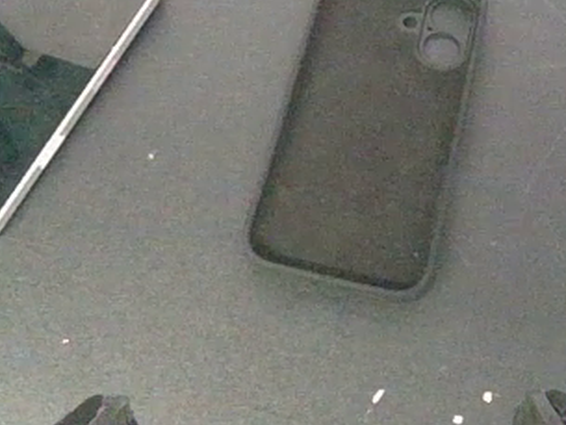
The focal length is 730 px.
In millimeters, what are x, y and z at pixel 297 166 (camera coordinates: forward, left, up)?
(302, -6, 19)

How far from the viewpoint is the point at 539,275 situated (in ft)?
0.924

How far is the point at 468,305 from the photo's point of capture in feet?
0.919

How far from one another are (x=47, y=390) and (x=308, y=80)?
0.540 ft

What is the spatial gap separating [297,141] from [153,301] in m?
0.088

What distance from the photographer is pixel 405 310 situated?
282 millimetres

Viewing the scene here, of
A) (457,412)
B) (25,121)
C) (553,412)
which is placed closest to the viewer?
(553,412)

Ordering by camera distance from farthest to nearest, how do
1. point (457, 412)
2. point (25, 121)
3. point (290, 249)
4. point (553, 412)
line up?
point (25, 121)
point (290, 249)
point (457, 412)
point (553, 412)

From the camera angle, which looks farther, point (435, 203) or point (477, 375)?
point (435, 203)

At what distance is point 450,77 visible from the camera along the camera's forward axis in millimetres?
311

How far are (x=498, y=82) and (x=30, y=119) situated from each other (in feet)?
0.669

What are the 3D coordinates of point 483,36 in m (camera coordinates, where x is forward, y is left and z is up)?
(0.318, -0.089, 0.079)

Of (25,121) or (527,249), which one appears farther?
(25,121)

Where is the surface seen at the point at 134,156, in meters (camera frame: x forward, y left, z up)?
(0.313, 0.063, 0.024)

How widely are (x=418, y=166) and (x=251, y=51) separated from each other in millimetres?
92

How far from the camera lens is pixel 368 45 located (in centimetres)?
31.8

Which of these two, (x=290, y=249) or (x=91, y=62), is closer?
(x=290, y=249)

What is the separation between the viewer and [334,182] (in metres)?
0.299

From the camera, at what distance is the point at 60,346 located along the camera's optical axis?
289mm

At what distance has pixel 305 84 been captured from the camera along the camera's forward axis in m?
0.315

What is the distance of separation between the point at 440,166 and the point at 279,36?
0.311 ft

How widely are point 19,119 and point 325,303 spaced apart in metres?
0.156

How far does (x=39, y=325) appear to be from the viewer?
292 mm
